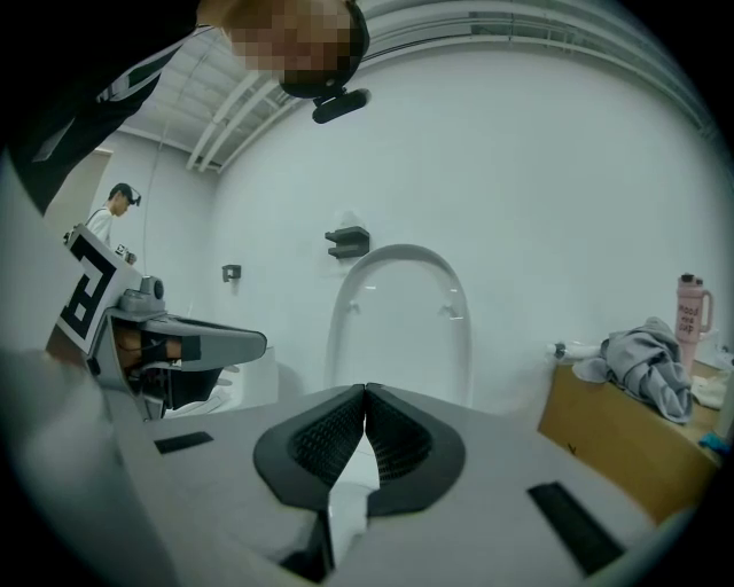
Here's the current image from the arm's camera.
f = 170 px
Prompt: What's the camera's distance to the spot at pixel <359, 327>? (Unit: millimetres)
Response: 481 millimetres

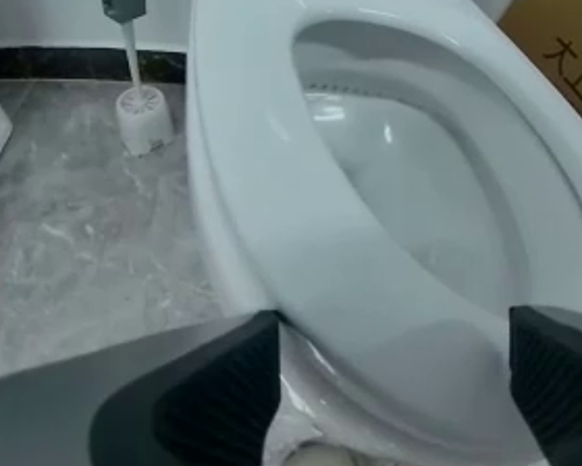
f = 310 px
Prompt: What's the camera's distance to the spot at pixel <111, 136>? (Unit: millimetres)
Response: 683 millimetres

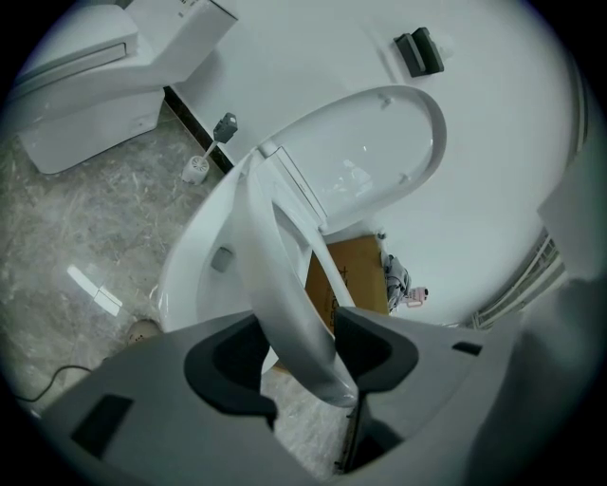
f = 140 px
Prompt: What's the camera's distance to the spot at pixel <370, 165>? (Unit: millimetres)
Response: 401 millimetres

